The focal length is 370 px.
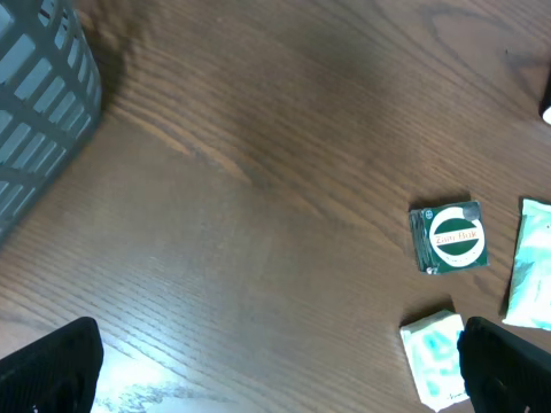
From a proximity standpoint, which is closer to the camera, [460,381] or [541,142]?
[460,381]

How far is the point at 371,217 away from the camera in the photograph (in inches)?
14.25

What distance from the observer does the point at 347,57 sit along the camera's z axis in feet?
1.235

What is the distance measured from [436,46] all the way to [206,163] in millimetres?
274

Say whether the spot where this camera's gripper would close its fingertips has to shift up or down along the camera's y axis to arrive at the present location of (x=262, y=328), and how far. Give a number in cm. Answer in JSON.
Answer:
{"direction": "down", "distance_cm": 7.6}

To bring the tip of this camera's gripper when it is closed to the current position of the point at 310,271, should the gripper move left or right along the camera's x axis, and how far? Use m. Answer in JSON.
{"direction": "right", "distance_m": 0.033}

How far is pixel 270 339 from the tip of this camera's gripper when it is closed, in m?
0.254

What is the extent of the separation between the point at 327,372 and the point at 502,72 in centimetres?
36.5

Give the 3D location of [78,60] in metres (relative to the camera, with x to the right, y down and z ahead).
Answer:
(-0.127, -0.095, 0.240)

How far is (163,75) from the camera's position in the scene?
1.133 ft

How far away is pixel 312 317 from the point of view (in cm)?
34.3

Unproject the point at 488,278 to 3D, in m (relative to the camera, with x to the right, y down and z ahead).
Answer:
(0.216, 0.073, 0.375)

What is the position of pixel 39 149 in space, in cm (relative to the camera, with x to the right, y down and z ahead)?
(-16.6, -4.0, 26.1)

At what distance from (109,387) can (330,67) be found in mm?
355

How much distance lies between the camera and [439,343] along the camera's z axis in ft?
1.073

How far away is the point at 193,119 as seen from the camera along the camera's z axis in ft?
1.132

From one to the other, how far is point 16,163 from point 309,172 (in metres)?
0.232

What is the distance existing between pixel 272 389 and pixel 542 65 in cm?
44.8

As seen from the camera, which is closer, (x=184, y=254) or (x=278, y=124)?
(x=184, y=254)

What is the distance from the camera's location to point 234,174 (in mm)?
345

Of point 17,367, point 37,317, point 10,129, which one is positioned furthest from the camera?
point 37,317

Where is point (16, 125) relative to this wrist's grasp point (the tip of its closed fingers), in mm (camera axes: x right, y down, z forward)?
(-150, -81, 120)

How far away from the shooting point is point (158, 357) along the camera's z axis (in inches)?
12.53

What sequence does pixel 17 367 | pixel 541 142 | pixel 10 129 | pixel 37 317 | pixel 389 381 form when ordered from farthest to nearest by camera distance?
pixel 541 142
pixel 389 381
pixel 37 317
pixel 10 129
pixel 17 367

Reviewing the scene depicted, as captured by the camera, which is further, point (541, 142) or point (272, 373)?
point (541, 142)

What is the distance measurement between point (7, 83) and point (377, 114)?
304 mm

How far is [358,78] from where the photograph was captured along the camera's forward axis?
0.376m
